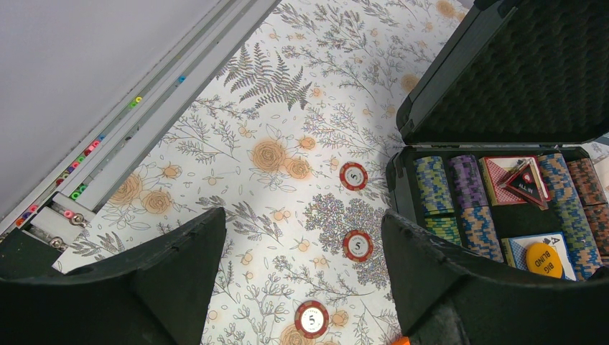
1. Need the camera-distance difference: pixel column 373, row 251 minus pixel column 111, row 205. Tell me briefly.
My estimate is 6 centimeters.
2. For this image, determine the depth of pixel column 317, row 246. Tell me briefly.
The camera is 38 centimeters from pixel column 317, row 246.
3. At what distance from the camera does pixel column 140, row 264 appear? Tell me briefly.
Looks like 8 centimeters.
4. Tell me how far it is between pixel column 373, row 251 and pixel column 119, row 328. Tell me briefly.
It comes to 36 centimeters.
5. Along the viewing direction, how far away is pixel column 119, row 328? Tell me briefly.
It's about 7 centimeters away.
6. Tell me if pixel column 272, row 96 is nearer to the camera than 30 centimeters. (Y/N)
N
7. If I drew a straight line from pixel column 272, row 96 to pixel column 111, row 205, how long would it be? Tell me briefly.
~24 centimeters
